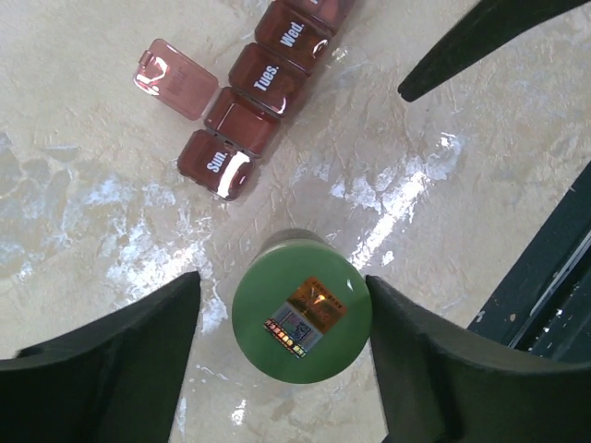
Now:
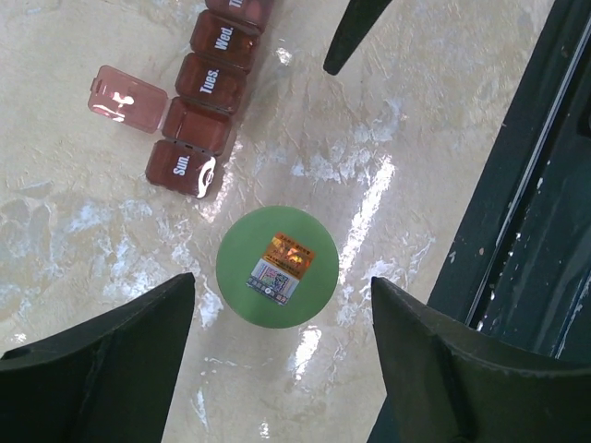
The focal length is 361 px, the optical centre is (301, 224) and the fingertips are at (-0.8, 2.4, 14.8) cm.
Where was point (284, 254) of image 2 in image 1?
[313, 302]
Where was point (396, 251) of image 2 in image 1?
[423, 299]
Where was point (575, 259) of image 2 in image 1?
out of view
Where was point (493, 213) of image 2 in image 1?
[535, 280]
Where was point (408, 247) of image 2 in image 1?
[437, 298]
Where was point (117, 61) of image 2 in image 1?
[174, 34]
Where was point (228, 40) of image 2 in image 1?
[296, 37]
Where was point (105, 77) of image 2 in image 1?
[157, 51]
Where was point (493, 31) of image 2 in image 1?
[584, 84]
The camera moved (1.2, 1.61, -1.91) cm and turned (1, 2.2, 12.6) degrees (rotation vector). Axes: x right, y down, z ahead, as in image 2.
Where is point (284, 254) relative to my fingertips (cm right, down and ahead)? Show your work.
In image 1: (313, 302)
Lens distortion: small
Without the rotation = (313, 302) rotated by (-1, -2.2, -12.6) degrees = (317, 305)
Disparity in y = 305 − 254 = 51 px
Pixels from centre = 305 − 224 = 81 px
Depth = (focal length × move down − pixels from centre × move ahead) / disparity = (361 × 1.61 − 81 × (-1.91)) / 51 = (581.21 − (-154.71)) / 51 = 735.92 / 51 = 14.4 cm
Right of the camera = (x − centre x) × depth / focal length = (284 − 301) × 14.4 / 361 = -0.7 cm
Down from the camera = (y − centre y) × depth / focal length = (254 − 224) × 14.4 / 361 = 1.2 cm
Offset = (right, down, depth) − fingertips = (-0.7, 1.2, 14.4) − (-0.8, 2.4, 14.8) = (0.1, -1.2, -0.4) cm
Between the fingers? maybe
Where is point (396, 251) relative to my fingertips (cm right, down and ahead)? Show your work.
In image 1: (423, 299)
Lens distortion: small
Without the rotation = (423, 299) rotated by (-1, -2.2, -12.6) degrees = (422, 278)
Disparity in y = 278 − 251 = 27 px
Pixels from centre = 278 − 224 = 54 px
Depth = (focal length × move down − pixels from centre × move ahead) / disparity = (361 × 1.61 − 54 × (-1.91)) / 27 = (581.21 − (-103.14)) / 27 = 684.35 / 27 = 25.3 cm
Right of the camera = (x − centre x) × depth / focal length = (396 − 301) × 25.3 / 361 = 6.7 cm
Down from the camera = (y − centre y) × depth / focal length = (251 − 224) × 25.3 / 361 = 1.9 cm
Offset = (right, down, depth) − fingertips = (6.7, 1.9, 25.3) − (-0.8, 2.4, 14.8) = (7.5, -0.5, 10.5) cm
Between the fingers? no
